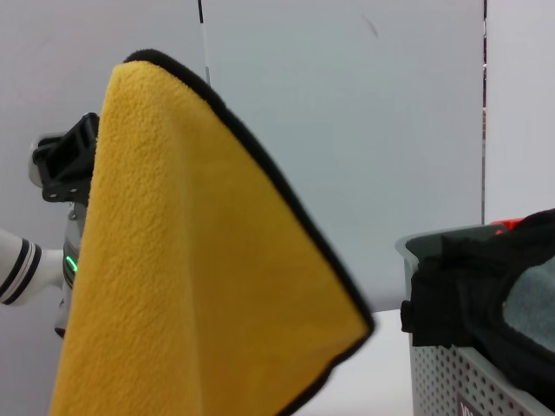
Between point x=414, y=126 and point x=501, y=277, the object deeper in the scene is point x=414, y=126.
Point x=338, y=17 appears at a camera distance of 73 centimeters.
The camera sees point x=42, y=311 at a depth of 79 centimeters.
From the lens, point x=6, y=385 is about 81 centimeters away.
